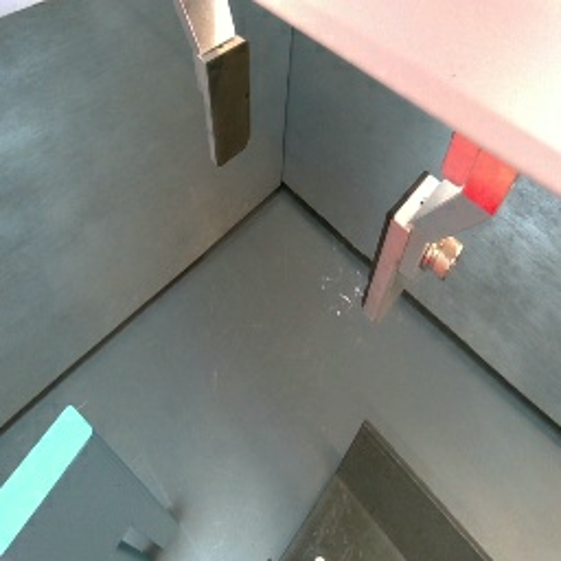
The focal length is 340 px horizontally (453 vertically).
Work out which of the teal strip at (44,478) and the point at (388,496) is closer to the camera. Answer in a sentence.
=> From the camera's viewpoint, the closer of the teal strip at (44,478) and the point at (388,496) is the teal strip at (44,478).
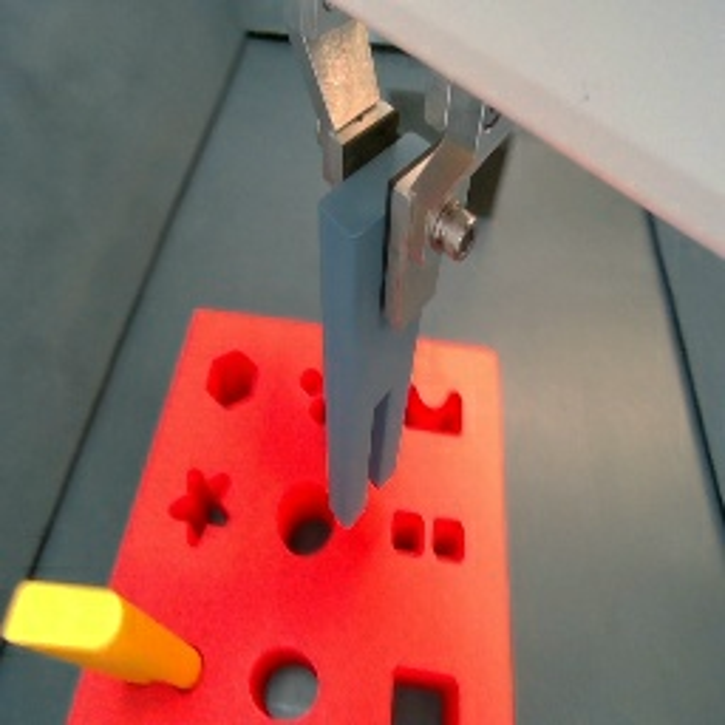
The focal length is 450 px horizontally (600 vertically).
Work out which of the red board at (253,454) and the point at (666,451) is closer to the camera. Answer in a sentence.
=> From the camera's viewpoint, the closer of the red board at (253,454) and the point at (666,451) is the red board at (253,454).
